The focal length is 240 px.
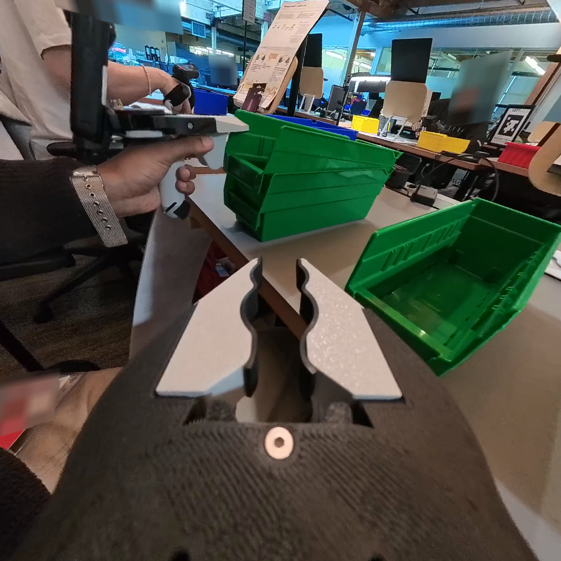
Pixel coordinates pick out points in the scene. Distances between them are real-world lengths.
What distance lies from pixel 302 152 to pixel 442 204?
595 mm

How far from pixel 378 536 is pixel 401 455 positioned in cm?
1.4

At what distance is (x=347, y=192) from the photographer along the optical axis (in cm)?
39.2

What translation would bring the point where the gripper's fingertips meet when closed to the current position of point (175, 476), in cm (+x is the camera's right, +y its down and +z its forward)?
(-2.0, 5.2, -10.8)

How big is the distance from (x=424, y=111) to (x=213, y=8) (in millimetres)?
5813

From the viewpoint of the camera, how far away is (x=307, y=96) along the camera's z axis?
248.3cm

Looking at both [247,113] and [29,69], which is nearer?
[247,113]

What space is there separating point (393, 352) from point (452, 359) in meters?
0.13

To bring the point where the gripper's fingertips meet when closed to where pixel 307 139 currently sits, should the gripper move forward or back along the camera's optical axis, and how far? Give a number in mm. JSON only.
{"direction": "forward", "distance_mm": 117}

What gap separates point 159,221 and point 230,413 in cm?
64.8

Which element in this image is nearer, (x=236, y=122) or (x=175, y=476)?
(x=175, y=476)

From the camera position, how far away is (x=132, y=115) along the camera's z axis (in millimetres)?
224

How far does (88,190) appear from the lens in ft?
0.79

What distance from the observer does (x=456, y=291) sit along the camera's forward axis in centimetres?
33.3

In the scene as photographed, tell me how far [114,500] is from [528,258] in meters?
0.45

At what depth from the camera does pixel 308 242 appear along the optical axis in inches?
14.90

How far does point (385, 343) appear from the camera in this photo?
0.08m

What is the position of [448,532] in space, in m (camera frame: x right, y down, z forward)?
(0.028, 0.042, 0.039)

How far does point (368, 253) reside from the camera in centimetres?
20.4

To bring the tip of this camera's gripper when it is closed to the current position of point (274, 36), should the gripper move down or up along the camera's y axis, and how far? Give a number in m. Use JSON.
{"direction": "up", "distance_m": 1.059}

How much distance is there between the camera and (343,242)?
39.5cm

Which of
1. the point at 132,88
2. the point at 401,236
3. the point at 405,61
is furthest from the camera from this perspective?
the point at 405,61

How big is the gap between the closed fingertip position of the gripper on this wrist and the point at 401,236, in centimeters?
14.5

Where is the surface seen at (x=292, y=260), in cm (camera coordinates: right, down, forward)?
(1.7, -2.9, 33.1)

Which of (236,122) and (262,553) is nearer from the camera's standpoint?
(262,553)

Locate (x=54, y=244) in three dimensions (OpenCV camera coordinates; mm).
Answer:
(-247, -40, 258)

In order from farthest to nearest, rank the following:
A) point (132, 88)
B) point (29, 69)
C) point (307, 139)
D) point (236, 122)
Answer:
point (132, 88), point (29, 69), point (236, 122), point (307, 139)
